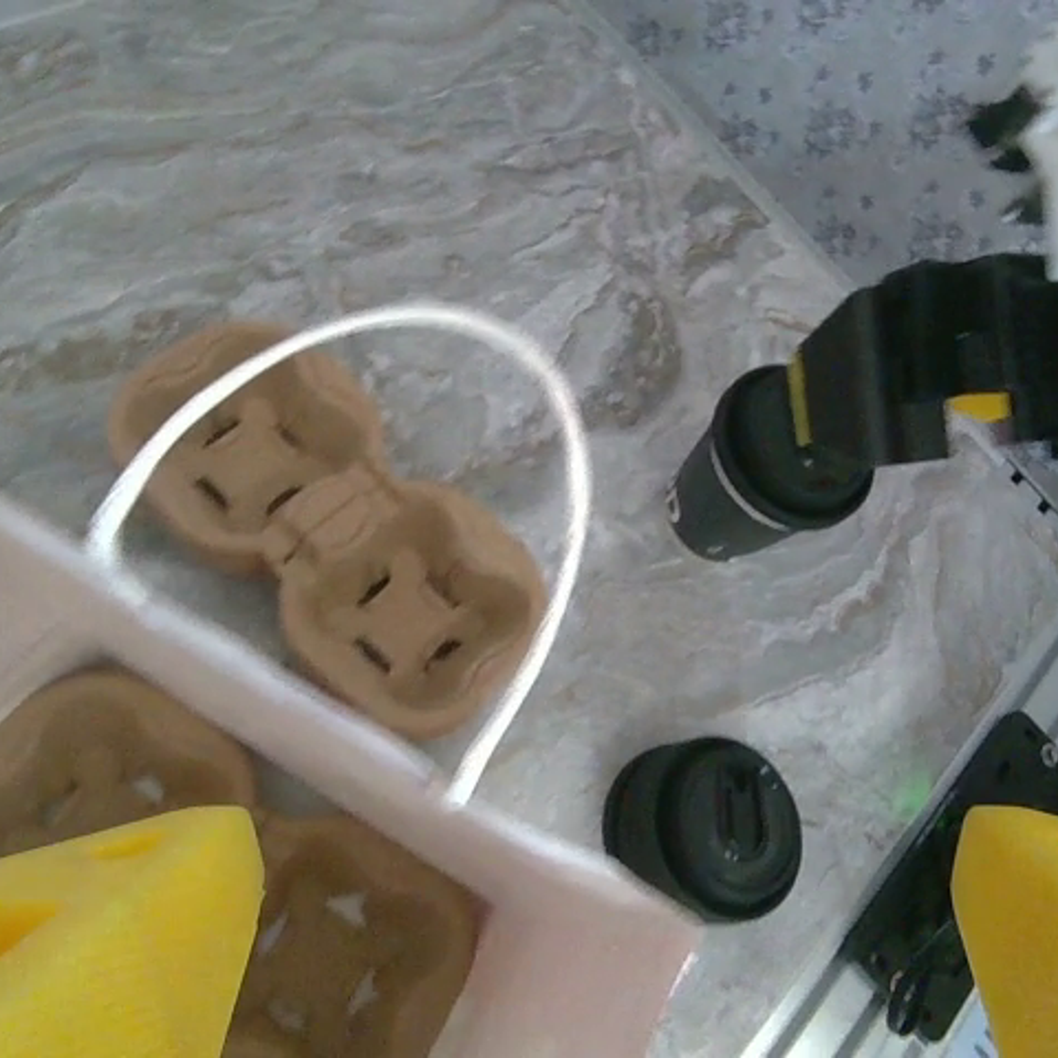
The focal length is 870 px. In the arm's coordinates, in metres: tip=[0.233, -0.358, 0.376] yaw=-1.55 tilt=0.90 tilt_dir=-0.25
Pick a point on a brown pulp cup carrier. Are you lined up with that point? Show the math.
Brown pulp cup carrier: pixel (366, 942)
Where the gripper would land if it went straight down: (374, 895)
Error right in the image ≈ 0.000 m
Error up in the image ≈ -0.019 m
Image right, in the arm's axes = (cos(yaw), sin(yaw)) = (cos(-1.55), sin(-1.55)) = (0.021, -1.000)
Image up, in the arm's axes = (-sin(yaw), cos(yaw)) = (1.000, 0.021)
Move = error right * image right + error up * image up = 0.000 * (0.021, -1.000) + (-0.019) * (1.000, 0.021) = (-0.019, 0.000) m
Target = tip + move = (0.233, -0.358) + (-0.019, 0.000) = (0.214, -0.358) m
Distance to move = sqrt((-0.019)^2 + 0.000^2) = 0.019 m
Lined up (within 0.02 m)? 0.019 < 0.02, so yes
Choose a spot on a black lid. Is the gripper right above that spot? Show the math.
Black lid: pixel (699, 814)
Where the gripper would land if it went straight down: (374, 895)
Error right in the image ≈ 0.145 m
Error up in the image ≈ 0.036 m
Image right, in the arm's axes = (cos(yaw), sin(yaw)) = (cos(-1.55), sin(-1.55)) = (0.021, -1.000)
Image up, in the arm's axes = (-sin(yaw), cos(yaw)) = (1.000, 0.021)
Move = error right * image right + error up * image up = 0.145 * (0.021, -1.000) + 0.036 * (1.000, 0.021) = (0.039, -0.144) m
Target = tip + move = (0.233, -0.358) + (0.039, -0.144) = (0.272, -0.502) m
Distance to move = sqrt(0.039^2 + (-0.144)^2) = 0.149 m
Lined up (within 0.02 m)? 0.149 >= 0.02, so no
